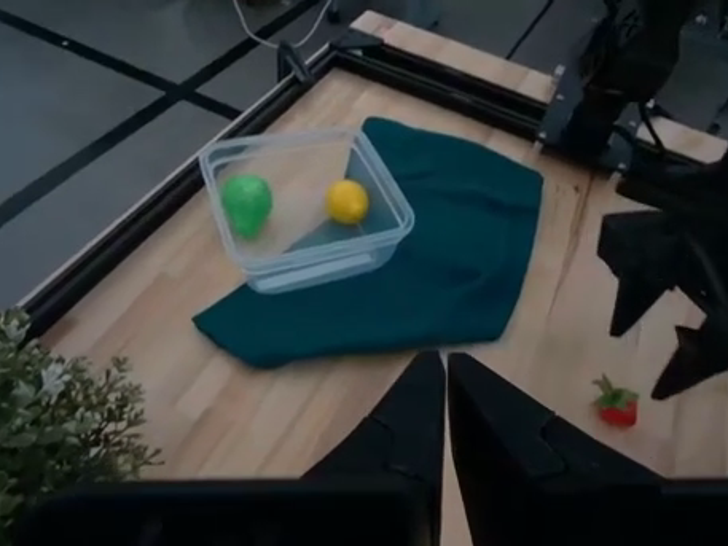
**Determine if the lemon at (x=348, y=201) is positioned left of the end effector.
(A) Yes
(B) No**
A

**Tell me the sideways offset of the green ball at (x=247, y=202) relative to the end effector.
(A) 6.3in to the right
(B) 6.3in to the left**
B

